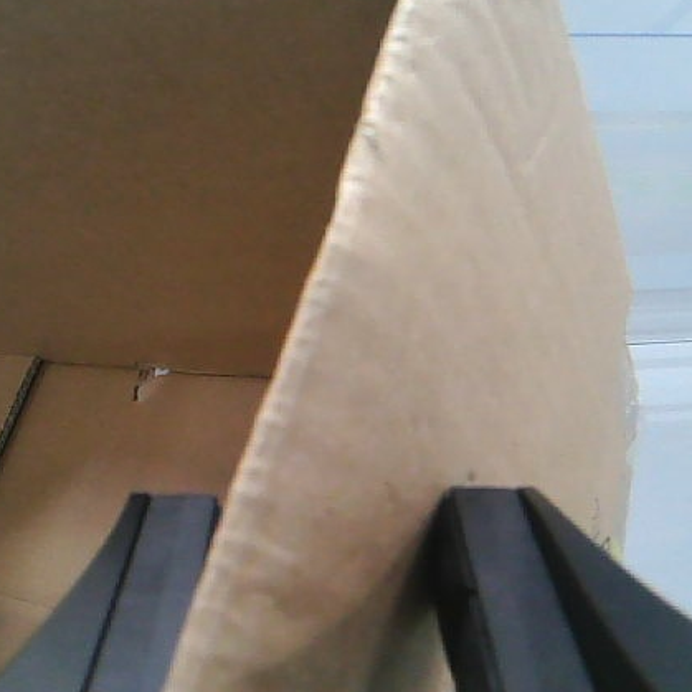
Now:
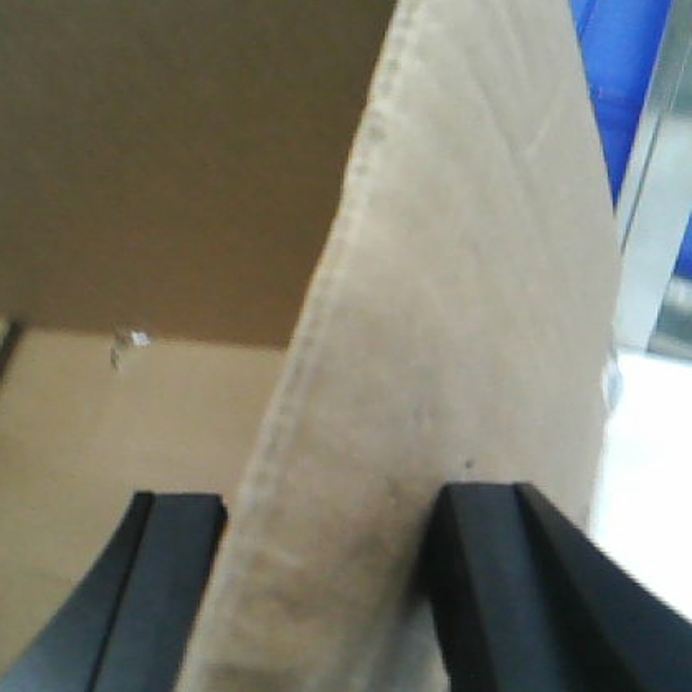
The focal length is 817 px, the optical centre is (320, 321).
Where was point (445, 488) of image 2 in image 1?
[446, 494]
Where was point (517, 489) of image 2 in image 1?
[522, 494]
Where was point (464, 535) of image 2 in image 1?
[465, 534]
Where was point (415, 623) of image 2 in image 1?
[419, 633]
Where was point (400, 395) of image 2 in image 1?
[401, 399]
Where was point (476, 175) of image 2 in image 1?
[473, 189]
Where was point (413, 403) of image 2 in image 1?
[414, 408]
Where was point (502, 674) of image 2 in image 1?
on the gripper
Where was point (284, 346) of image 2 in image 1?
hidden
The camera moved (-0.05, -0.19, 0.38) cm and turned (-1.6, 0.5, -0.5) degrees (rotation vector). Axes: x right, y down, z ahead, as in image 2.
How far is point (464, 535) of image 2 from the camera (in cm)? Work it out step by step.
In image 1: (465, 534)
Lens distortion: small
Without the rotation = (465, 534) rotated by (1.6, -0.5, 0.5) degrees = (455, 511)
Disparity in y = 511 - 535 = -24 px
Pixels from centre = 511 - 321 = 190 px
Depth = (focal length × move down - pixels from centre × move ahead) / disparity = (817 × (-0.19) - 190 × 0.38) / (-24) = (-155.23 - 72.2) / (-24) = -227.43 / (-24) = 9.5 cm
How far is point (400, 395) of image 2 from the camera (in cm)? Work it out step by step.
In image 1: (401, 399)
Lens distortion: small
Without the rotation = (401, 399) rotated by (1.6, -0.5, 0.5) degrees = (393, 377)
Disparity in y = 377 - 395 = -18 px
Pixels from centre = 377 - 321 = 56 px
Depth = (focal length × move down - pixels from centre × move ahead) / disparity = (817 × (-0.19) - 56 × 0.38) / (-18) = (-155.23 - 21.28) / (-18) = -176.51 / (-18) = 9.8 cm
